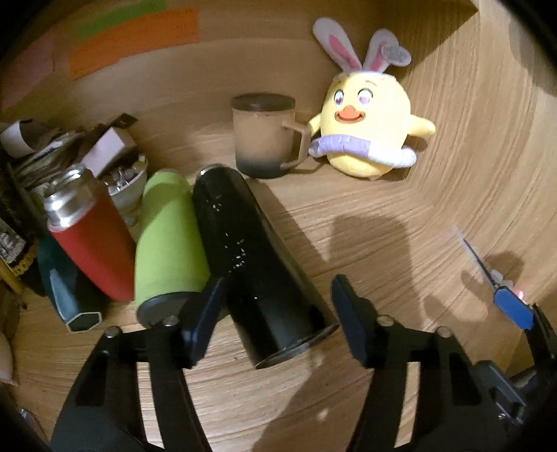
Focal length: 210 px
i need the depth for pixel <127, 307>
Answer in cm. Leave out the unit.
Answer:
16.2
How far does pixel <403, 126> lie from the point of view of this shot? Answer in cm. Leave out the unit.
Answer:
24.7
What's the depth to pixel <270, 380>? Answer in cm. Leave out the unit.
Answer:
13.1
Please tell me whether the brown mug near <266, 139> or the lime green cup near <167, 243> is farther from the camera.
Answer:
brown mug
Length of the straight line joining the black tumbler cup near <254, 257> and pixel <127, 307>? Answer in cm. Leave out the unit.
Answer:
14.8
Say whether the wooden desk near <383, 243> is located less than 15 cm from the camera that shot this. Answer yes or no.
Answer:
No
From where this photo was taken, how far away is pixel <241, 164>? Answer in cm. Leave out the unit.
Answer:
31.3
